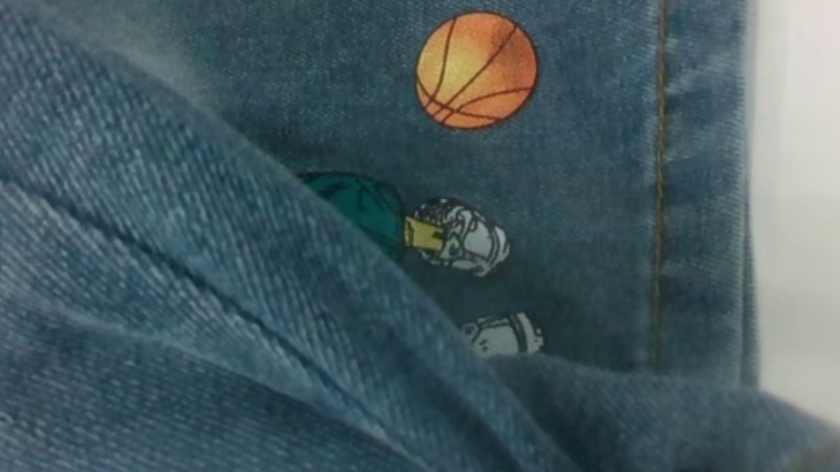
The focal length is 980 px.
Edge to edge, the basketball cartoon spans 31 mm.
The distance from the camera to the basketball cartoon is 253 mm.
